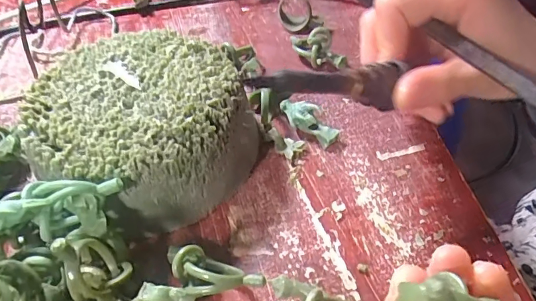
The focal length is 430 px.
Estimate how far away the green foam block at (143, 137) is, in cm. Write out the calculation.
Endpoints: (19, 131), (259, 131)
Real size: about 12.0 cm
Size in the image = 259 - 19 = 240 px
Depth = focal length * real size / size in the image = 430 * 12.0 / 240 = 21.5 cm
